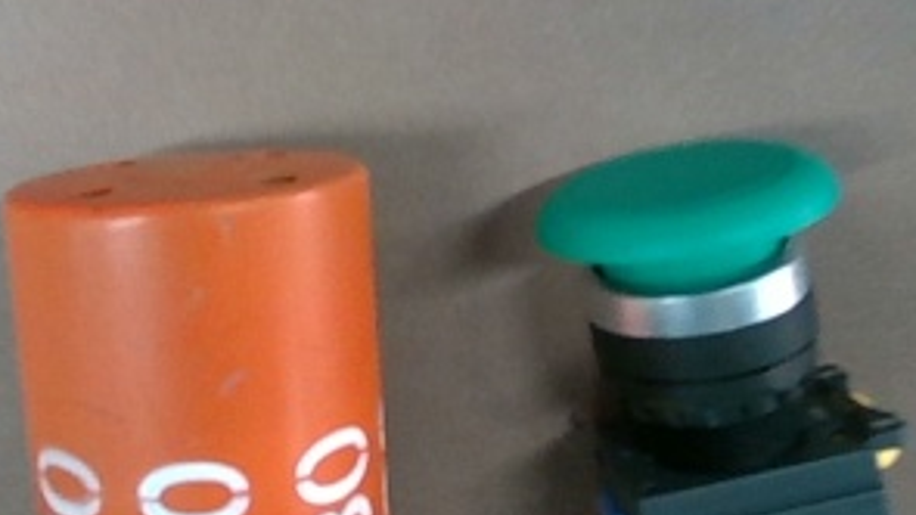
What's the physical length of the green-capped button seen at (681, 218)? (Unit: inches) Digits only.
1.5
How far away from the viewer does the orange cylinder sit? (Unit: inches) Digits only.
5.1
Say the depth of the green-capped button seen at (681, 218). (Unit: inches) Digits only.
5.9
